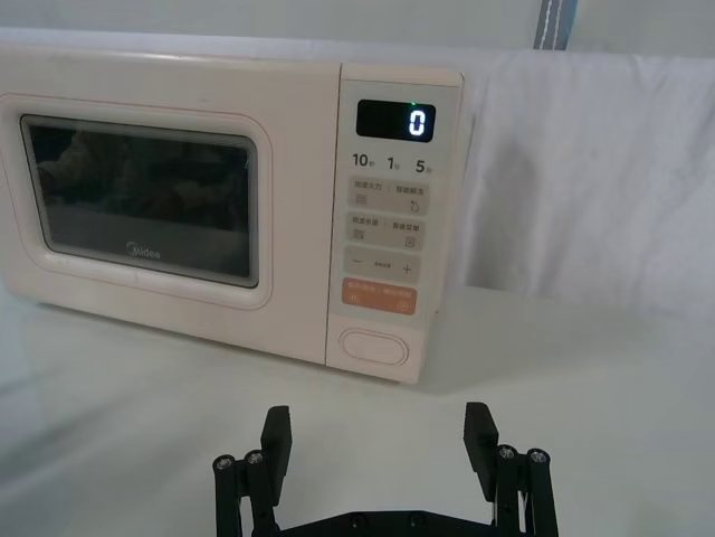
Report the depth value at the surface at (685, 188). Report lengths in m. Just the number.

0.560

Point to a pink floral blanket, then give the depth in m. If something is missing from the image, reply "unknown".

unknown

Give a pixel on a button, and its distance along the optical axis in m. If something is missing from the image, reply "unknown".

(377, 345), 0.357 metres

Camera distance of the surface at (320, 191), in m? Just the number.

0.324

